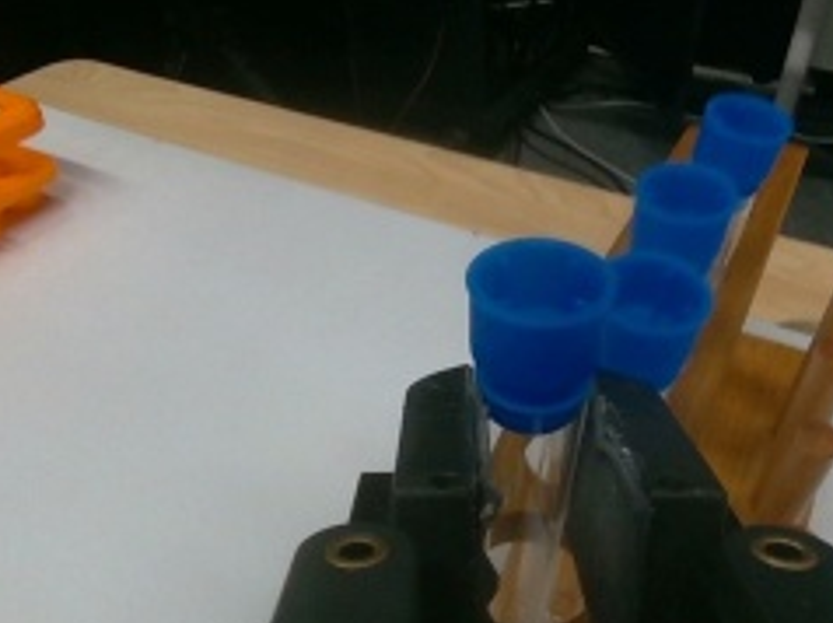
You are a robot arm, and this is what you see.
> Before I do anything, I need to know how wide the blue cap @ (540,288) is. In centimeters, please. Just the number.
1.2
